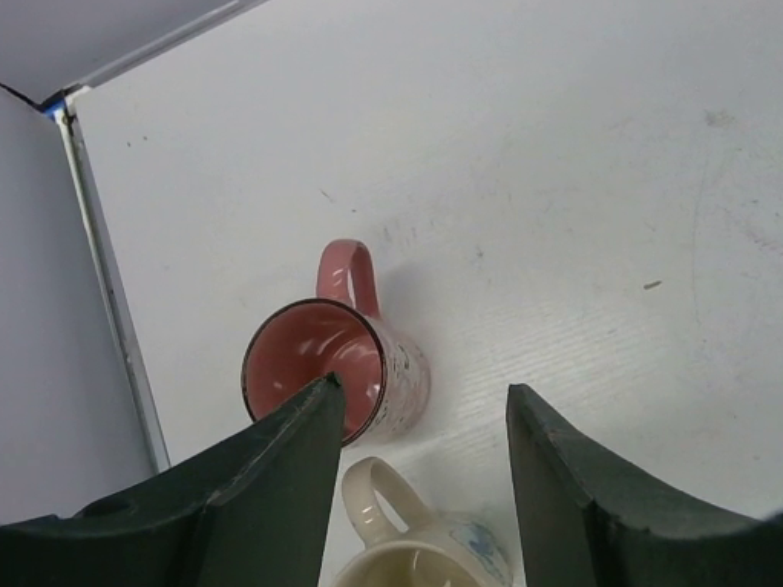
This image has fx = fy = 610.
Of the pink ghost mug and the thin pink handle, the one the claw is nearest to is the thin pink handle.
